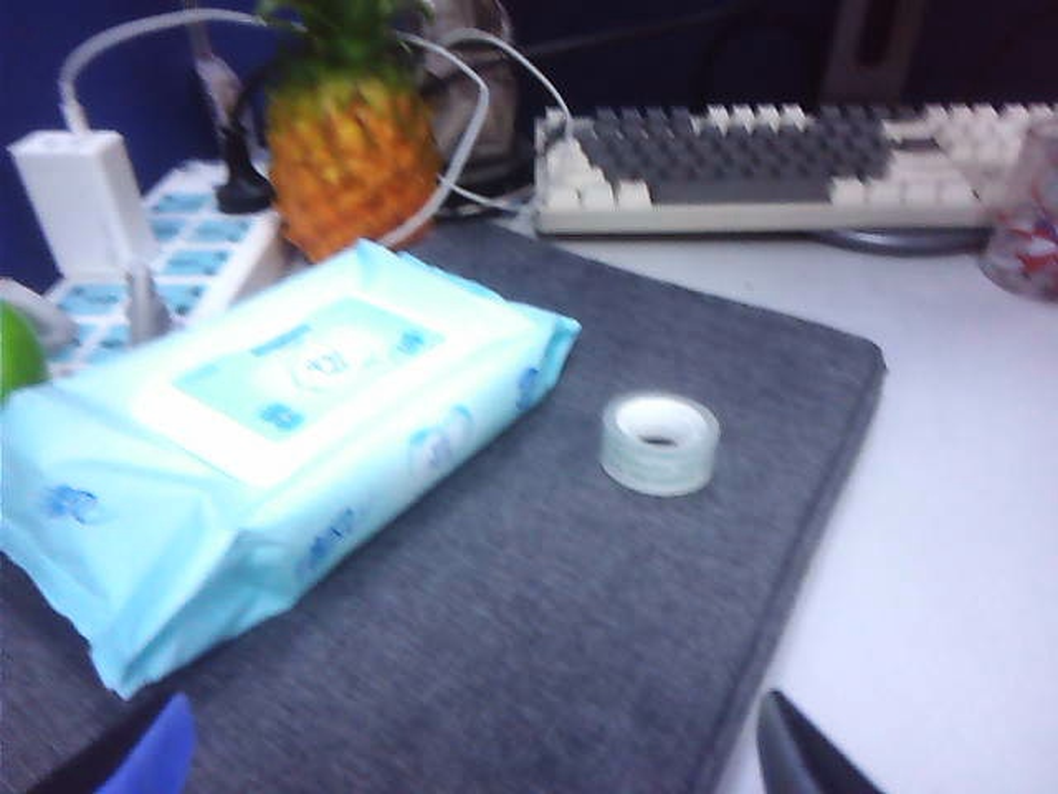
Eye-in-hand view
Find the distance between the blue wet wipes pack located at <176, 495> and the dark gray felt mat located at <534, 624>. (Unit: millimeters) about 118 mm
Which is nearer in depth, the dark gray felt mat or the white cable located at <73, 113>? the dark gray felt mat
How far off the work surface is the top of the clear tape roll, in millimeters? about 43 mm
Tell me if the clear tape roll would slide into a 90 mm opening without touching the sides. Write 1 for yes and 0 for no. 1
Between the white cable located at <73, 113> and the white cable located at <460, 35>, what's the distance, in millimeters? about 228 mm
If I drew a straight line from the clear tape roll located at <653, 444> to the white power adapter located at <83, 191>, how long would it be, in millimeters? about 318 mm
